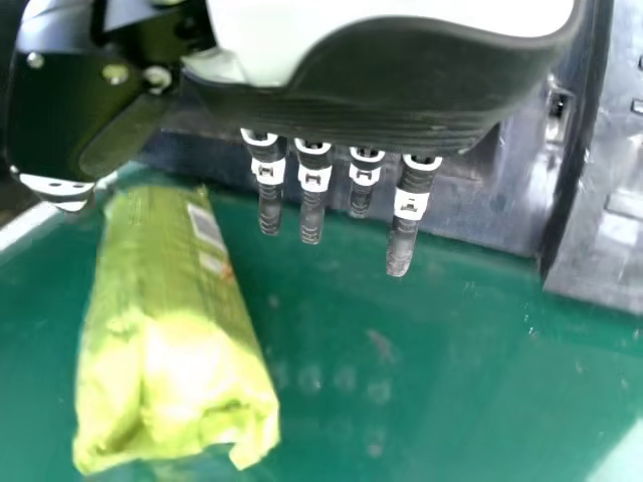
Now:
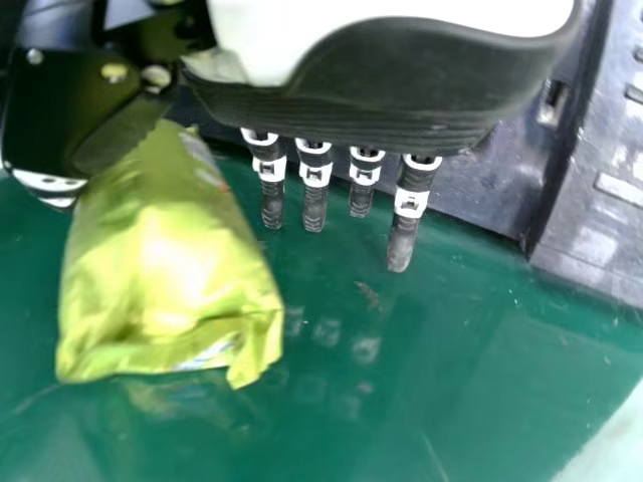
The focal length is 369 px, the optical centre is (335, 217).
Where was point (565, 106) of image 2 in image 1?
[570, 121]
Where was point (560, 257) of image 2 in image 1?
[574, 280]
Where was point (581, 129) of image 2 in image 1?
[587, 149]
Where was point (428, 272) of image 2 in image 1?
[442, 307]
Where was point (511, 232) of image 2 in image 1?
[525, 252]
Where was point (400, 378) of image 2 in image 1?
[414, 427]
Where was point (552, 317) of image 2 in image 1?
[568, 342]
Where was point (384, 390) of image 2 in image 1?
[398, 441]
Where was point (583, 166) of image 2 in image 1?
[591, 189]
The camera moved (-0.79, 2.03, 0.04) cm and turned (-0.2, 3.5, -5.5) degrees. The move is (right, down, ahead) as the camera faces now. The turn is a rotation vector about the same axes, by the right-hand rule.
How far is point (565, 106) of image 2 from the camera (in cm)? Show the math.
Match in image 1: (570, 121)
Lens distortion: too large to triangulate
Depth by eye: about 16.0 cm
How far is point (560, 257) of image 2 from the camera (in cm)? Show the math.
Match in image 1: (574, 280)
Lens distortion: too large to triangulate
Depth by eye: about 16.2 cm
